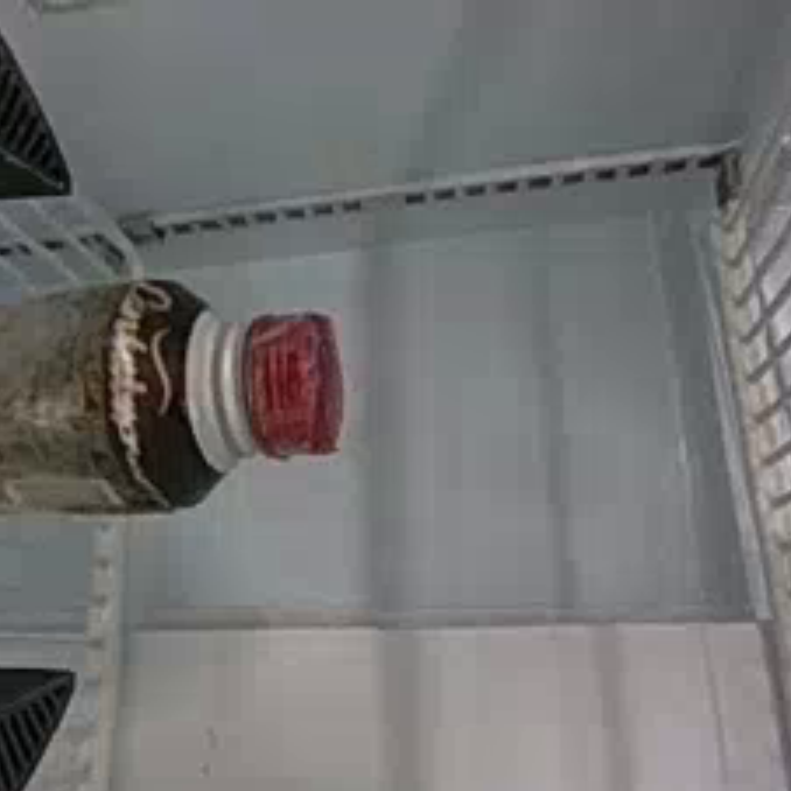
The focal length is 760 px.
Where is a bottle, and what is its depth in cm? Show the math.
Location: (82, 400)
Edges: (77, 292), (99, 512)
Span in pixels = sqrt((99 - 77)^2 + (512 - 292)^2) = 221 px
True span ≈ 5.7 cm
Distance from the camera = focal length * true span / span in pixels = 760 * 5.7 / 221 = 19.6 cm
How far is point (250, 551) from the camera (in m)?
0.35
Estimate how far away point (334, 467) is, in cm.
35.2
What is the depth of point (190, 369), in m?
0.19
